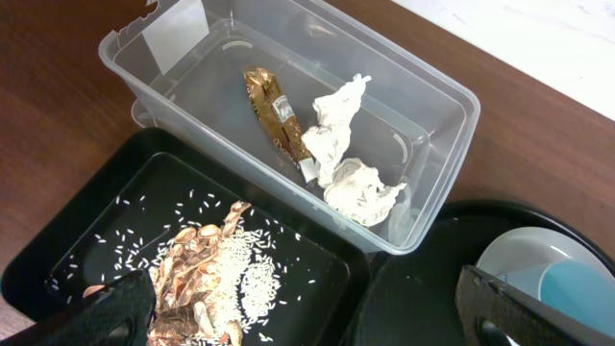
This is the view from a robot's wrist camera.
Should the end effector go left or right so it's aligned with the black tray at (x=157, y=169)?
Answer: Left
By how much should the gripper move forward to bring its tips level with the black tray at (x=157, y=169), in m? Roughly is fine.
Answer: 0.23 m
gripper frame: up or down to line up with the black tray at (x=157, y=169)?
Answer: Down
